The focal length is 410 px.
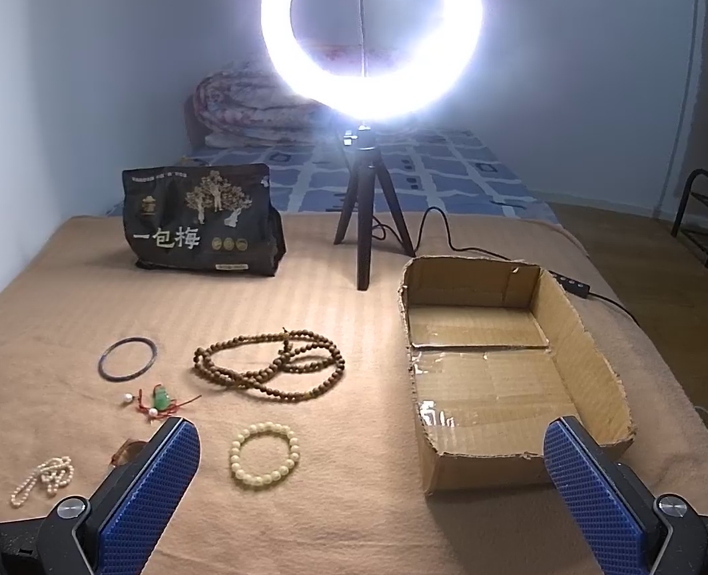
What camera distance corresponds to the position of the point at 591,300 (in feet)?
1.640

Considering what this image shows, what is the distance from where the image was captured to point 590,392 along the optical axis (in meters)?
0.317

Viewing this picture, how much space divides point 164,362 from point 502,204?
72.2cm

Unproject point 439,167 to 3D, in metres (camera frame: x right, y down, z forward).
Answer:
(0.227, -0.324, 1.057)

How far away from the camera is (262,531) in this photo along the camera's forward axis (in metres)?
0.248

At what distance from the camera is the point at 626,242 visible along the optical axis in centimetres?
145.9

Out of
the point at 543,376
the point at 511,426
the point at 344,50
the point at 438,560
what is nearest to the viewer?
the point at 438,560

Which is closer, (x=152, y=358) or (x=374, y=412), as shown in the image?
(x=374, y=412)

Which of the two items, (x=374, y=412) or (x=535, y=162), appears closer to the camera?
(x=374, y=412)

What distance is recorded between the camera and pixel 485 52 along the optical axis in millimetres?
1446

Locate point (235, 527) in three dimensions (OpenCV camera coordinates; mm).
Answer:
(-87, 170, 249)

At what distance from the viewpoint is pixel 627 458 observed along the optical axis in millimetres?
284

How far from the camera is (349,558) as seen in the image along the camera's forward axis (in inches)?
9.16

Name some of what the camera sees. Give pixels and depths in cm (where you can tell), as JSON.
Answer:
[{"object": "tripod", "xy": [365, 190], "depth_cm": 50.7}, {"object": "cream bead bracelet", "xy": [264, 454]}, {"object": "black snack bag", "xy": [204, 221], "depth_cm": 52.4}, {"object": "open cardboard box", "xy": [513, 378], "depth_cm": 37.2}]

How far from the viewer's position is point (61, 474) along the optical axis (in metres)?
0.265

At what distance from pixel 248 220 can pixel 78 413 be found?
311mm

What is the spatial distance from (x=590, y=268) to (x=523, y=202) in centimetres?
29.9

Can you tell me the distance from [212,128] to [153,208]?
79.2 centimetres
